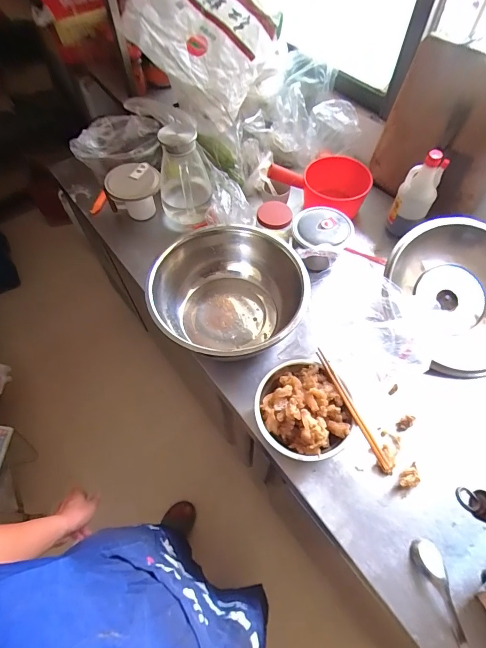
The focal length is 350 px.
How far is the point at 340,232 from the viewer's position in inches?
33.33

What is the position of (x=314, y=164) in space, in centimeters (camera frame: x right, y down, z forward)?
(19.4, -43.1, 94.6)

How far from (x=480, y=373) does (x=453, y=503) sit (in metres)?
0.272

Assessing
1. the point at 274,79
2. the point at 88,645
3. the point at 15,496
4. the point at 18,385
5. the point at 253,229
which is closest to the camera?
the point at 88,645

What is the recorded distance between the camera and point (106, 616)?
1.086 feet

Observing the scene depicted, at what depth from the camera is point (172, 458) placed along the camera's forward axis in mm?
1498

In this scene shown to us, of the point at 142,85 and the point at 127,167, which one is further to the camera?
the point at 142,85

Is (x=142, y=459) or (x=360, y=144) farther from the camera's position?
(x=142, y=459)

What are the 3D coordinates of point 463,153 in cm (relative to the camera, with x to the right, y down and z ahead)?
(53.4, -41.4, 84.9)

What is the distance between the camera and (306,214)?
88.0 cm

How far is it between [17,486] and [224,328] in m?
1.093

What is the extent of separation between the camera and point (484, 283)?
79.5 cm

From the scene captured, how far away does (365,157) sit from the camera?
40.04 inches

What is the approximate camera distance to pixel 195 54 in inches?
37.51

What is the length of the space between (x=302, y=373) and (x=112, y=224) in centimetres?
70.1

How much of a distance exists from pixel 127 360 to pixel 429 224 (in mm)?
1264

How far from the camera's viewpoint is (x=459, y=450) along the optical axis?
2.200ft

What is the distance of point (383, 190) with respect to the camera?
103.7 cm

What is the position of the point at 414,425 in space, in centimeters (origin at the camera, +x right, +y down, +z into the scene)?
(34.0, 20.1, 69.3)

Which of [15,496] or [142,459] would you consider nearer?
[15,496]

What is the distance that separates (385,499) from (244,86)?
1073mm

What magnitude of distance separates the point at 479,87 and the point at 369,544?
963 mm

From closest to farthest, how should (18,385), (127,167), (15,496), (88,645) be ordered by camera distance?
(88,645) → (127,167) → (15,496) → (18,385)
